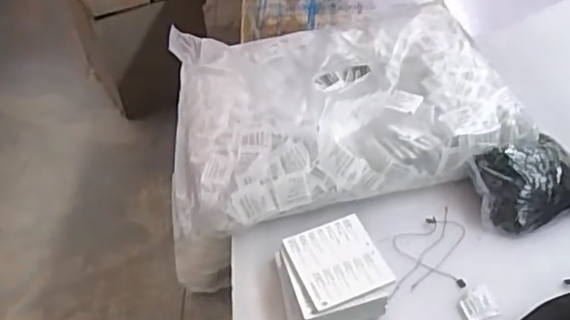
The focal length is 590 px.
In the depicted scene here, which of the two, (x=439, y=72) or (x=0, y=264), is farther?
(x=0, y=264)

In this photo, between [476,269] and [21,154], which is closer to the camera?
[476,269]

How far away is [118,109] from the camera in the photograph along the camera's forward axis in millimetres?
2192

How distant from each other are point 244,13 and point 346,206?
521 millimetres

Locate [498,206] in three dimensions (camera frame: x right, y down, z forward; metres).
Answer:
(0.259, 0.057, 0.703)

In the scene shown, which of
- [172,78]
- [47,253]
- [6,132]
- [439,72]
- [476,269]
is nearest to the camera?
[476,269]

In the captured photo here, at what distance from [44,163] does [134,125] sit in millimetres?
321

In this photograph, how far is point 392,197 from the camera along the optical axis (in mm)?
746

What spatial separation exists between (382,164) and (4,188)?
161.4 centimetres

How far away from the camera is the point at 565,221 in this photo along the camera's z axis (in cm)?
69.8

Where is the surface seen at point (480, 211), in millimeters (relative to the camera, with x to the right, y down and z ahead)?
(242, 63, 719)

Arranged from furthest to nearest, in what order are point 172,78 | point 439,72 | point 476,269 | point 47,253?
point 172,78, point 47,253, point 439,72, point 476,269

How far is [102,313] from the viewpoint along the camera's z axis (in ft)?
5.250

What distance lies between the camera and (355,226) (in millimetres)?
664

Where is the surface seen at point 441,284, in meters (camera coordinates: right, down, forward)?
(0.177, 0.141, 0.658)

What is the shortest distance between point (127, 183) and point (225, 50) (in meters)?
1.221

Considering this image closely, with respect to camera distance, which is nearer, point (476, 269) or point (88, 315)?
point (476, 269)

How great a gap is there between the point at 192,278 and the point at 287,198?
0.959 meters

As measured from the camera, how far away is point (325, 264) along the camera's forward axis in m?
0.638

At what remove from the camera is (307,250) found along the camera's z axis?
0.651 meters

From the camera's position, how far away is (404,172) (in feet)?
2.375

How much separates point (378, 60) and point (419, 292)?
0.334m

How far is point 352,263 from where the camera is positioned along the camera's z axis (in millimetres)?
633
